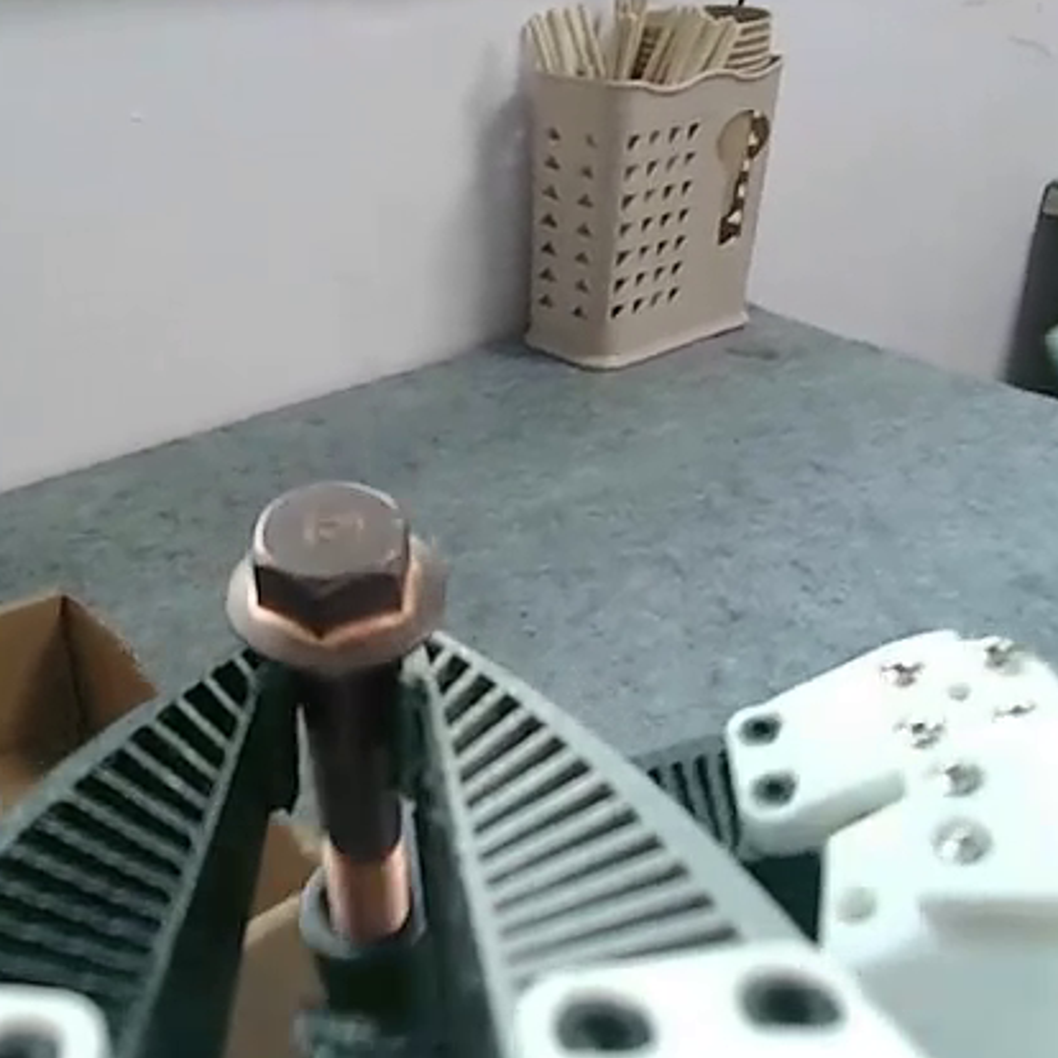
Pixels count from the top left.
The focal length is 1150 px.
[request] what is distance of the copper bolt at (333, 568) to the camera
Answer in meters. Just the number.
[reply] 0.104
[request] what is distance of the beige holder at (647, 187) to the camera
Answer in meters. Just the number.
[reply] 0.615
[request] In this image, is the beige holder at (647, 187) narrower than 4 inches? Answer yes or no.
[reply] no
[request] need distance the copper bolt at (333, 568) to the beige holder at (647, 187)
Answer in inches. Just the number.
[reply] 21.9
